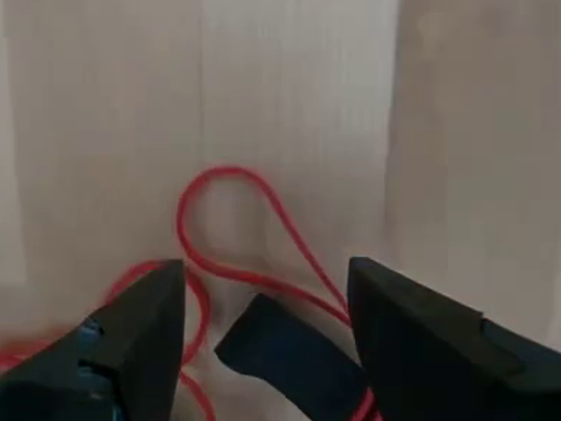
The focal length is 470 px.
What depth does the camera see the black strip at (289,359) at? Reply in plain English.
The black strip at (289,359) lies at roughly 0.130 m from the camera.
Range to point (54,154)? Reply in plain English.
Along the camera's viewing axis, point (54,154) is 0.115 m out.
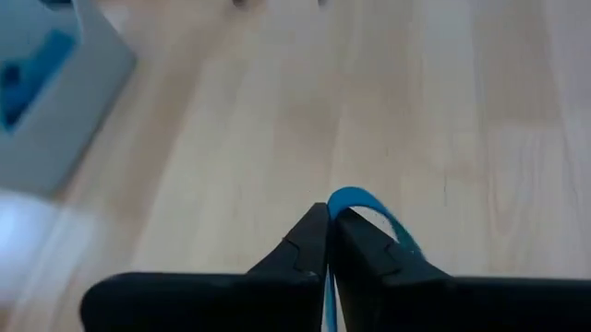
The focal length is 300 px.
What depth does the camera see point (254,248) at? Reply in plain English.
Point (254,248) lies at roughly 0.196 m from the camera.
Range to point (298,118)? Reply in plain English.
Along the camera's viewing axis, point (298,118) is 0.230 m out.
